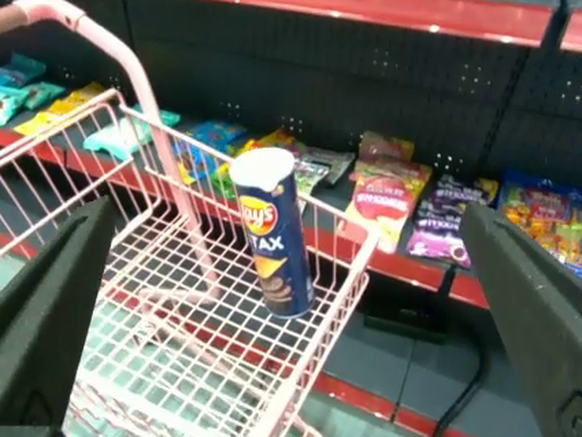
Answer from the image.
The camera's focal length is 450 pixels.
Can you tell me which is farther away, point (568, 241) or the can at (274, 250)?
point (568, 241)
Compare point (274, 266) with point (567, 158): which one is closer to the camera?
point (274, 266)
From where this photo was taken, how far away is point (388, 356)?
about 106.8 cm
Estimate the distance that separates the can at (274, 250) and point (568, 241).
about 56.8 cm
Need depth of point (285, 114) from the camera.
about 103.0 cm
Can you tell how far point (549, 171) is from the camera?
about 89.2 cm
Find out if point (327, 65) is farther than 160 cm from the camera
no
